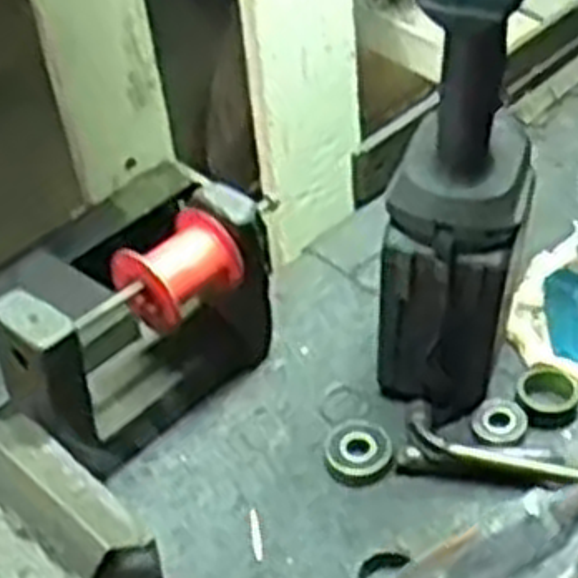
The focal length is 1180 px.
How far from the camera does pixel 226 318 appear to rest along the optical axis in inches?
30.73

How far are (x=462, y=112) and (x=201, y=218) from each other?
0.570 ft

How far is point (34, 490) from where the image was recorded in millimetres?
622

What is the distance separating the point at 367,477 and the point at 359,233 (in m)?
0.228

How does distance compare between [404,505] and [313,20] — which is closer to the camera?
[404,505]

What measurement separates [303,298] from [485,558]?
1.551 feet

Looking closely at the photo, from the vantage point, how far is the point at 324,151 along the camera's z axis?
1.057 meters

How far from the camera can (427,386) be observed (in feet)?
2.398

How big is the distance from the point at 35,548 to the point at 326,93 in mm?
539

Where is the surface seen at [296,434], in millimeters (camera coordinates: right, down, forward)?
(5, 93, 758)

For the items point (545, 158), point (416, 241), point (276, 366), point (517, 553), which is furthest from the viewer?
point (545, 158)

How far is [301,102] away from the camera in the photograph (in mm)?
1008

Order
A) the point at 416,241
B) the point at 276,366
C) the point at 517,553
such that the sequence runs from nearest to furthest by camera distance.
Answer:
the point at 517,553 < the point at 416,241 < the point at 276,366

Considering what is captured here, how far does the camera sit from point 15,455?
636mm

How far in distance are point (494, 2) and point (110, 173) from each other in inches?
31.58

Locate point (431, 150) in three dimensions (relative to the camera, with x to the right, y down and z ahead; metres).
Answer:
(0.081, -0.078, 0.671)

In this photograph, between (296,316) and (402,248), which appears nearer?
(402,248)

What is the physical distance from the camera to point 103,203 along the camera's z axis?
1308 millimetres

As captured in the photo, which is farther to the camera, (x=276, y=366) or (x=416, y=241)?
(x=276, y=366)

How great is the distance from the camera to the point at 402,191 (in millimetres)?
679

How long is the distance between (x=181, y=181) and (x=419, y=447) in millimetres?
688

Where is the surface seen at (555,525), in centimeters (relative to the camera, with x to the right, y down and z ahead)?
(9.0, 8.0, 38.9)

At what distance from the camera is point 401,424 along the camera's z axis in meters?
0.747
